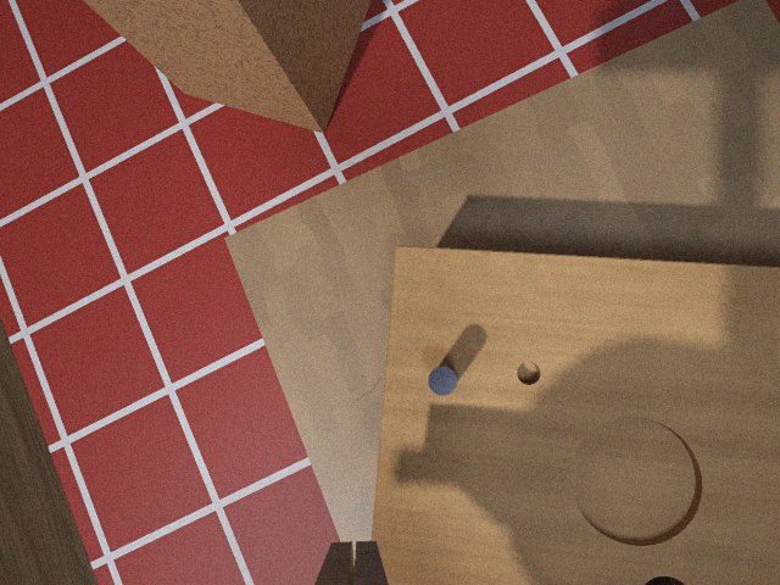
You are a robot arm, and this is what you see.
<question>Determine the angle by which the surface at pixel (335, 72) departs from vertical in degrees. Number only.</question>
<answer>0</answer>
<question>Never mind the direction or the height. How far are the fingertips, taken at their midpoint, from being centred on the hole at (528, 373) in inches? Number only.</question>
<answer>2</answer>
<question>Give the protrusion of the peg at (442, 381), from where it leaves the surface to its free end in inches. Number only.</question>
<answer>1</answer>
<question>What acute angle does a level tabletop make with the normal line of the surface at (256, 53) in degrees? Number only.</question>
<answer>0</answer>
